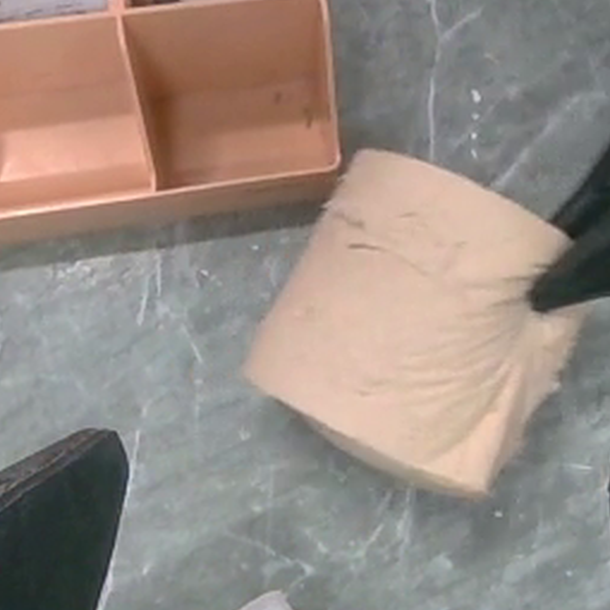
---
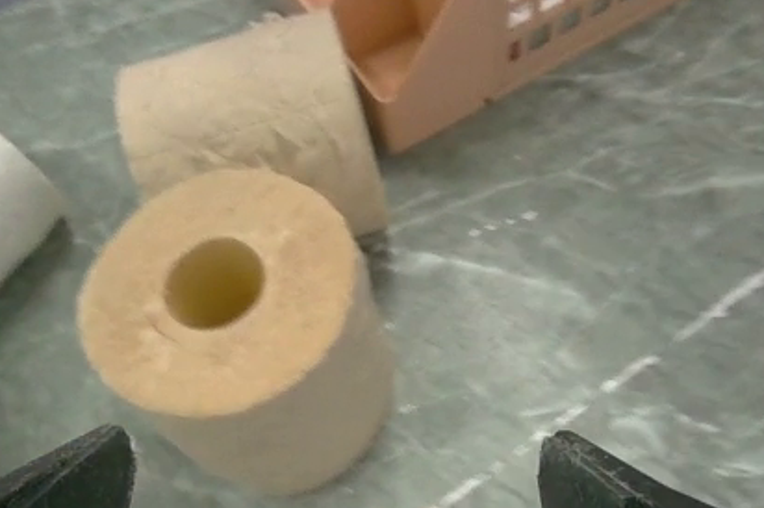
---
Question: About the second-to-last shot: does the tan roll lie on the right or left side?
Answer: Right.

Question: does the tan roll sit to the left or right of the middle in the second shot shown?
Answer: Left.

